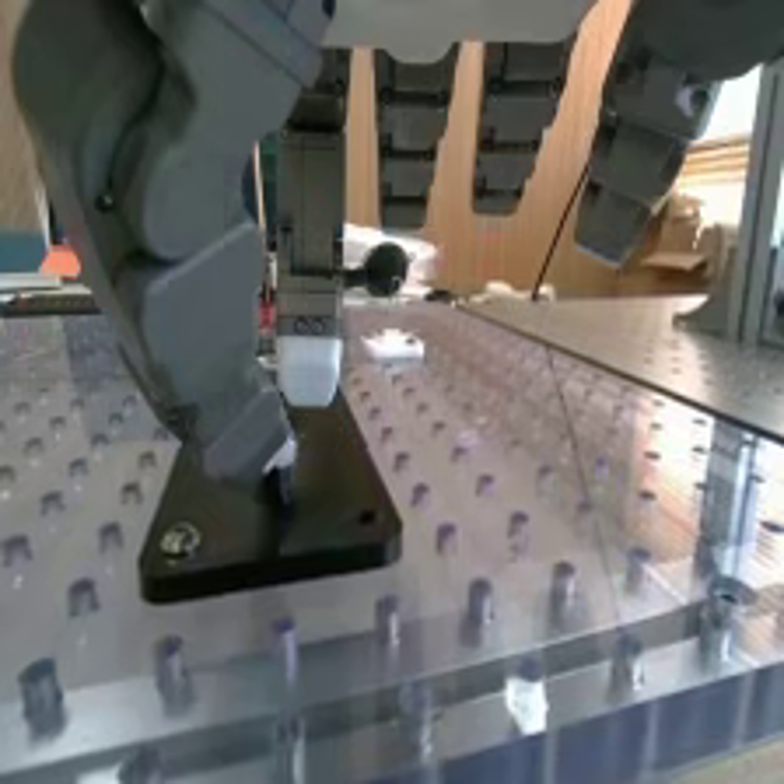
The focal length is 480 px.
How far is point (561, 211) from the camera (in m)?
3.118
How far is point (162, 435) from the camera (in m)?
0.211
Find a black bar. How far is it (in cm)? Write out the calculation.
Location: (334, 547)
Edges: (142, 558), (376, 473)
Span in the image = sqrt((376 - 142)**2 + (558 - 473)**2) = 249 px
True span ~ 7.0 cm
Distance = focal length * true span / span in the image = 480 * 7.0 / 249 = 13.5 cm
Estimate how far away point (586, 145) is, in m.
3.098
